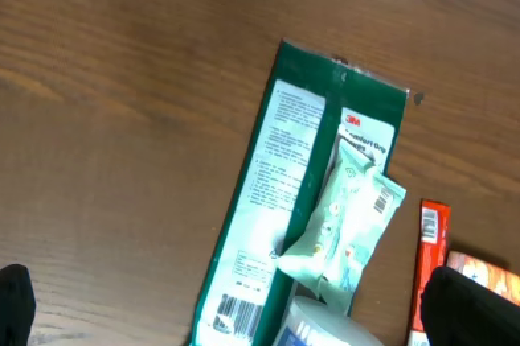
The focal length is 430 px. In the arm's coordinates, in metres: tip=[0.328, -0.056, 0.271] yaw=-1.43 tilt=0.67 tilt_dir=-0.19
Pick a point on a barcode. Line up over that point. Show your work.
Barcode: at (237, 316)
Going straight down, the gripper lands at: (139, 232)
Error right in the picture ≈ 0.083 m
Error up in the picture ≈ -0.068 m
Picture right, in the arm's axes = (cos(yaw), sin(yaw)) = (cos(-1.43), sin(-1.43)) = (0.140, -0.990)
Picture up, in the arm's axes = (-sin(yaw), cos(yaw)) = (0.990, 0.140)
Move = error right × picture right + error up × picture up = 0.083 × (0.140, -0.990) + (-0.068) × (0.990, 0.140) = (-0.056, -0.092) m
Target = tip + move = (0.328, -0.056) + (-0.056, -0.092) = (0.272, -0.148) m
Distance to move = √((-0.056)² + (-0.092)²) = 0.108 m
Lined up to begin with (within 0.02 m)? 0.108 ≥ 0.02, so no
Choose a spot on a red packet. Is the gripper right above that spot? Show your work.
Red packet: at (434, 210)
Going straight down, the gripper lands at: (139, 232)
Error right in the picture ≈ 0.288 m
Error up in the picture ≈ 0.022 m
Picture right, in the arm's axes = (cos(yaw), sin(yaw)) = (cos(-1.43), sin(-1.43)) = (0.140, -0.990)
Picture up, in the arm's axes = (-sin(yaw), cos(yaw)) = (0.990, 0.140)
Move = error right × picture right + error up × picture up = 0.288 × (0.140, -0.990) + 0.022 × (0.990, 0.140) = (0.062, -0.282) m
Target = tip + move = (0.328, -0.056) + (0.062, -0.282) = (0.390, -0.338) m
Distance to move = √(0.062² + (-0.282)²) = 0.289 m
Lined up (within 0.02 m)? 0.289 ≥ 0.02, so no
